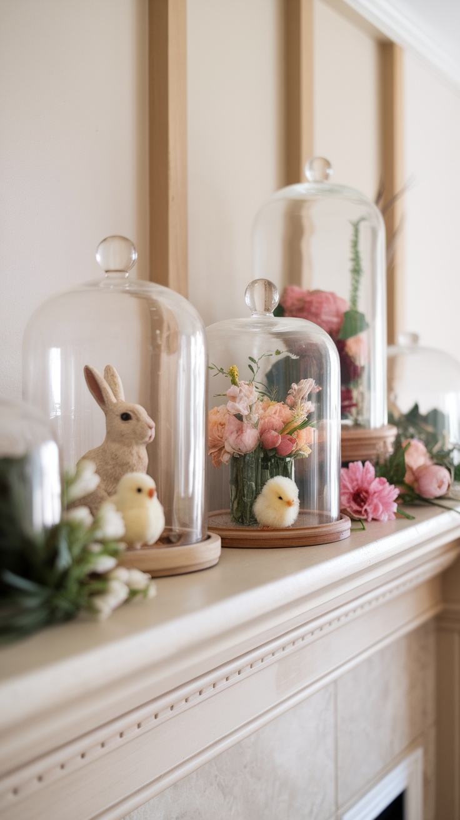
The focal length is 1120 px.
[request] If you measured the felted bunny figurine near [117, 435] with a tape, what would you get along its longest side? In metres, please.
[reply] My estimate is 0.135 m.
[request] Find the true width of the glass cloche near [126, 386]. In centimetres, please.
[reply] About 16.5 cm.
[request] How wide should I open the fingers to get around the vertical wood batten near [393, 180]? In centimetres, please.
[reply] Somewhere near 3.4 cm.
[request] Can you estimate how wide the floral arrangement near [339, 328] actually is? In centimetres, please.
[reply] About 11.6 cm, judging by the image.
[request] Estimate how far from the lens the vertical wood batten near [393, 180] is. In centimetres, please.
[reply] I'd say 193.6 cm.
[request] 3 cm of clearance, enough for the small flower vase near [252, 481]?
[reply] no
